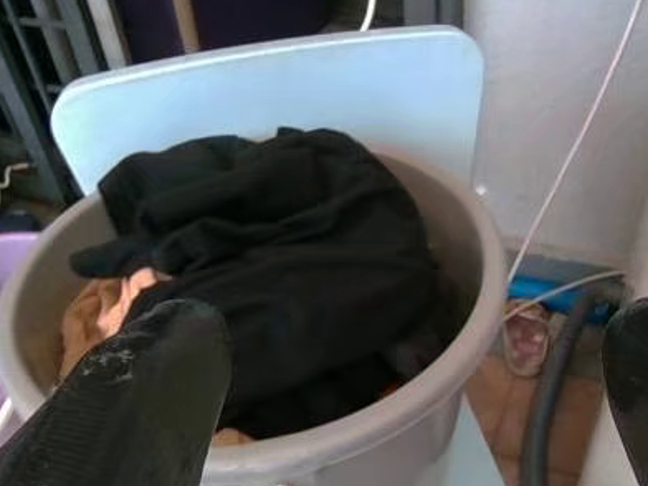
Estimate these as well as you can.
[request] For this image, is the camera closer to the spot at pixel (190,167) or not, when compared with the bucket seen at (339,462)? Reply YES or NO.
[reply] NO.
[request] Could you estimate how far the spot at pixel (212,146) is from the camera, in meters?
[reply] 0.522 m.
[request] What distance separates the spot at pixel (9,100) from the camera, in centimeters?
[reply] 138.7 cm.
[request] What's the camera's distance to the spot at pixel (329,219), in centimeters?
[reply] 38.7 cm.
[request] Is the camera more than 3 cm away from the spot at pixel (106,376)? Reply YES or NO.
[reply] YES.
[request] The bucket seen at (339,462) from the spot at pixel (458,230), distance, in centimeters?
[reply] 21.2 cm.
